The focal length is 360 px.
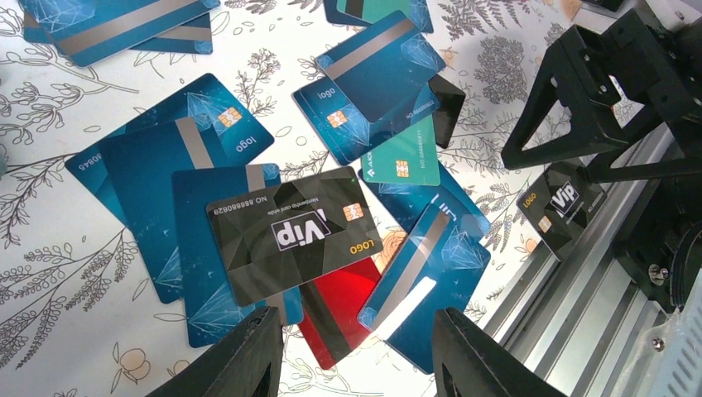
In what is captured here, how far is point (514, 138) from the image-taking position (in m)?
0.235

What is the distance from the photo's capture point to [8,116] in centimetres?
16.2

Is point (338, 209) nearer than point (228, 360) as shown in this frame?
No

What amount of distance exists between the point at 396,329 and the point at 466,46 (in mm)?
218

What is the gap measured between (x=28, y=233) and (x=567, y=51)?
0.897 ft

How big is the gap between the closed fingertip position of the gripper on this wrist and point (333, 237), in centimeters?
10.6

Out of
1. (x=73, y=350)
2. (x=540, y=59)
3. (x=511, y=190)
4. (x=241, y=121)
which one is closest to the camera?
(x=73, y=350)

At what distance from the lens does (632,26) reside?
0.177m

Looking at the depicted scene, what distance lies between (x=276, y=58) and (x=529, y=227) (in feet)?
0.673

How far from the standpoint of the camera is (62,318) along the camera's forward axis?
15.0 centimetres

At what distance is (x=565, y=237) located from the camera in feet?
0.862

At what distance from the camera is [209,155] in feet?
0.617

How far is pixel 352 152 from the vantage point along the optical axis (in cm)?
21.7

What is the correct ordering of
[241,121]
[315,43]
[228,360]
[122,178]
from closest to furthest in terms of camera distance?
1. [228,360]
2. [122,178]
3. [241,121]
4. [315,43]

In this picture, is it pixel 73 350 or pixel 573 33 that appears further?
pixel 573 33

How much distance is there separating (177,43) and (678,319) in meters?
0.398

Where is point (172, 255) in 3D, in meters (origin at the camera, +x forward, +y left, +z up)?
(0.170, 0.086, -0.028)

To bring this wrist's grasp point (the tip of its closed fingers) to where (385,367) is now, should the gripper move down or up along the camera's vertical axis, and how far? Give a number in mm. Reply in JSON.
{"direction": "down", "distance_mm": 57}

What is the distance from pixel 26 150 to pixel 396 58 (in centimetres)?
21.3

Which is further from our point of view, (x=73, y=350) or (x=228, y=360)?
(x=73, y=350)

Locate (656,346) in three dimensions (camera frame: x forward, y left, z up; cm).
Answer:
(25.6, -22.0, -10.8)

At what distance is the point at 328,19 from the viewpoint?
239 mm

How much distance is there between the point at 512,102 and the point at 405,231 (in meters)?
0.147

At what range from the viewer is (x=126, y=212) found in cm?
16.8

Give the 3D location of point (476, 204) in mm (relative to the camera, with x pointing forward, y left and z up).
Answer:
(242, -84, -5)

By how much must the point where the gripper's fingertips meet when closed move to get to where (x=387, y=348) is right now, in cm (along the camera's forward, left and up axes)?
(10.0, -1.7, -4.8)

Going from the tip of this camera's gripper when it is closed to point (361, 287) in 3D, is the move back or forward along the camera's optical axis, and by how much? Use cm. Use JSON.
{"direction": "forward", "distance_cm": 10.3}
